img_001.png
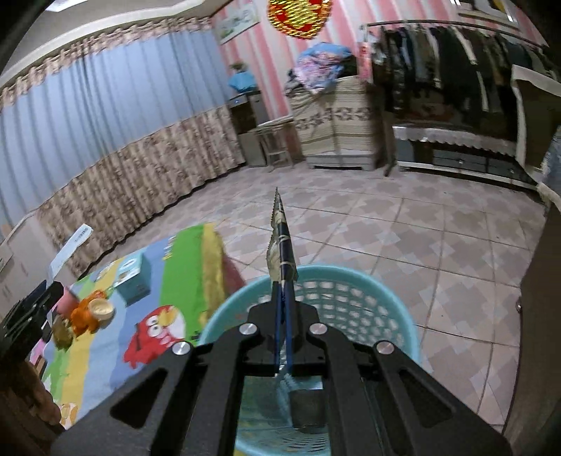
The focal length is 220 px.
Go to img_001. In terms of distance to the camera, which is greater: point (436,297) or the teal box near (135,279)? point (436,297)
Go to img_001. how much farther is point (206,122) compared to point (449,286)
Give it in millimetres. 1821
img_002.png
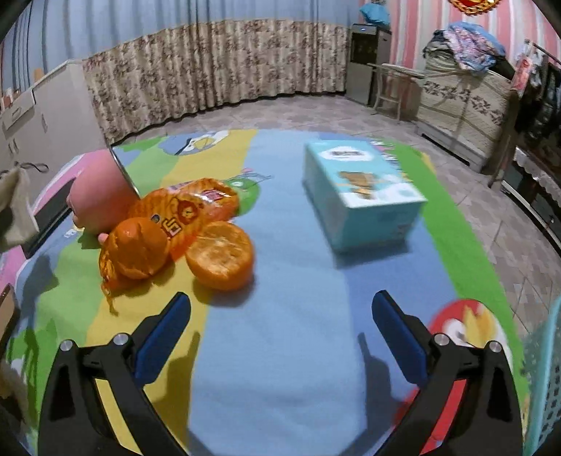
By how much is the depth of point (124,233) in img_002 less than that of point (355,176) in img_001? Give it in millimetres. 1630
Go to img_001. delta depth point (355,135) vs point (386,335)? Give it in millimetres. 1426
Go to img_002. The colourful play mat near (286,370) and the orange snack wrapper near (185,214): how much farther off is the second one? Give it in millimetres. 67
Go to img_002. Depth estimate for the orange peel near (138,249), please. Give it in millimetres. 129
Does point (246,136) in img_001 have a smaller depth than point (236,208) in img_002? Nope
